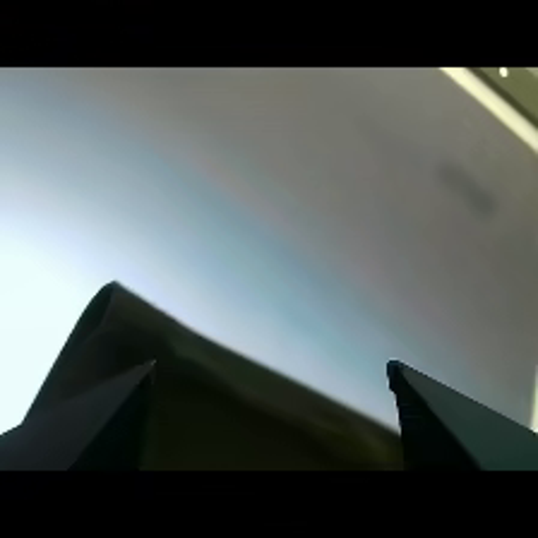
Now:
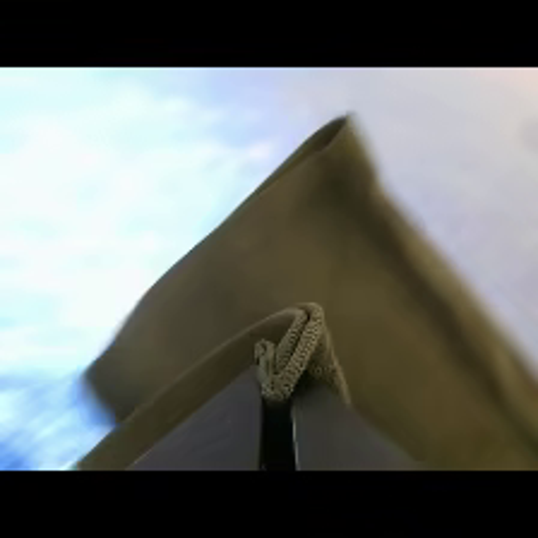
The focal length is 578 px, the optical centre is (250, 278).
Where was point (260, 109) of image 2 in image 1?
[114, 193]
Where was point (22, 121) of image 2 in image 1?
out of view
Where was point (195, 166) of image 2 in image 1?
[46, 261]
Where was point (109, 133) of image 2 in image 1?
out of view
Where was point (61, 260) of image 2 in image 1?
out of view
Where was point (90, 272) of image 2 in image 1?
out of view
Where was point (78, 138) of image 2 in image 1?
out of view
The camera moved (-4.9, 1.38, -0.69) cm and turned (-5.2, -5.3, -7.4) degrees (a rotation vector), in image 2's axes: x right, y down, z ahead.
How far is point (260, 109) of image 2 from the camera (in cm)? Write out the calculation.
Match in image 1: (114, 193)
Lens distortion: small
Without the rotation = (114, 193) rotated by (5.2, 5.3, 7.4) degrees = (183, 127)
Shift in x = 183 - 260 = -77 px
Pixels from centre = 183 - 250 = -67 px
Depth = (focal length × move right - pixels from centre × move ahead) / shift = (578 × (-4.9) - (-67) × (-0.69)) / (-77) = (-2832.2 - 46.23) / (-77) = -2878.43 / (-77) = 37.4 cm
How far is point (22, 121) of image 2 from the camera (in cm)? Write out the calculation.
Match in image 1: out of view, so can't triangulate
Depth by eye ≈ 31.1 cm
